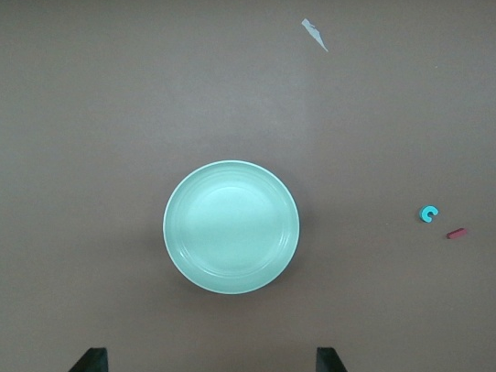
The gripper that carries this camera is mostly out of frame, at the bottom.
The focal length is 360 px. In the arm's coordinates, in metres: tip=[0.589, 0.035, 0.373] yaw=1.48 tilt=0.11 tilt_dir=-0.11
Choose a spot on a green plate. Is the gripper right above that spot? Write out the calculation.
Green plate: at (231, 221)
Where the gripper would land: (228, 214)
Offset right in the picture ≈ 0.003 m
Offset up in the picture ≈ -0.011 m
Picture right, in the arm's axes = (cos(yaw), sin(yaw)) = (cos(1.48), sin(1.48)) = (0.091, 0.996)
Picture up, in the arm's axes = (-sin(yaw), cos(yaw)) = (-0.996, 0.091)
Move = offset right × picture right + offset up × picture up = 0.003 × (0.091, 0.996) + (-0.011) × (-0.996, 0.091) = (0.011, 0.002) m
Goal = tip + move = (0.589, 0.035) + (0.011, 0.002) = (0.600, 0.037) m
Length of the move = √(0.011² + 0.002²) = 0.011 m
Lined up (within 0.02 m)? 0.011 < 0.02, so yes
